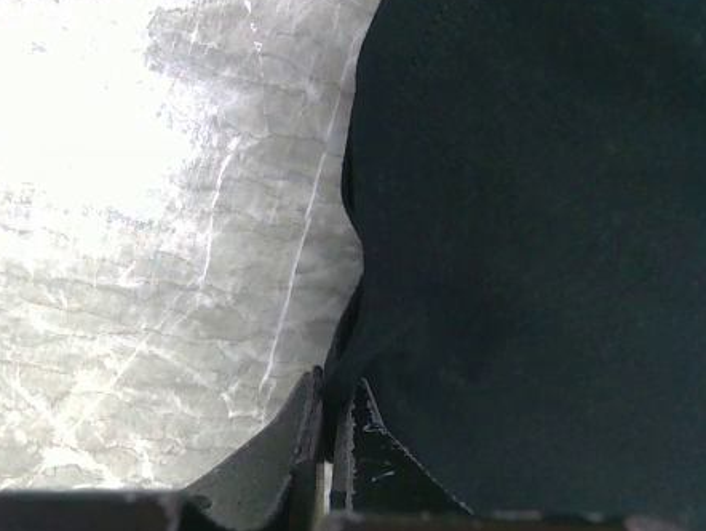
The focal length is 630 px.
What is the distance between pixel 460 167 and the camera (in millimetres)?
158

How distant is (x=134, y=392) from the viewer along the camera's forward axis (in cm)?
17.6

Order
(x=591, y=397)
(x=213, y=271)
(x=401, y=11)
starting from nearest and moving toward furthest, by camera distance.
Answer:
(x=401, y=11) < (x=213, y=271) < (x=591, y=397)

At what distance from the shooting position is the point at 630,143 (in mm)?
160

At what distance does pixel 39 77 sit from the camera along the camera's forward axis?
141 millimetres

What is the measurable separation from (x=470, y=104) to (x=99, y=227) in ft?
0.312

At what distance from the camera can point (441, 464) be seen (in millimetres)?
194

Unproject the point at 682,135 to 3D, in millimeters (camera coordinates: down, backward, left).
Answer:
(-33, -160, -84)

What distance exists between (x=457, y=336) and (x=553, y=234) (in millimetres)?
38

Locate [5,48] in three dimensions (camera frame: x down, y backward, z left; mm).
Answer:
(-46, -138, 74)

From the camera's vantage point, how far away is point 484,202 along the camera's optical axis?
162mm

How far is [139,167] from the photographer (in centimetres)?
15.1

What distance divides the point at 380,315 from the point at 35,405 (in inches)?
3.95

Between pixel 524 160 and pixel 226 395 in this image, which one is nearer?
pixel 524 160

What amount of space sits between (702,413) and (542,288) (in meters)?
0.080

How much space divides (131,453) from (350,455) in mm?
116

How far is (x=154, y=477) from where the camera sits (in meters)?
0.189

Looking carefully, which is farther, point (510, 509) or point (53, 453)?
point (510, 509)

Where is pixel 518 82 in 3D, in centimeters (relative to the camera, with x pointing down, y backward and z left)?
(-4.3, -15.1, -3.9)

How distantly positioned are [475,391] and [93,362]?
0.109m

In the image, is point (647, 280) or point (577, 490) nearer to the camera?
point (647, 280)

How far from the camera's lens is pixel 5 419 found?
17.4 cm

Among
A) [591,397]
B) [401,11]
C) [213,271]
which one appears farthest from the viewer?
[591,397]
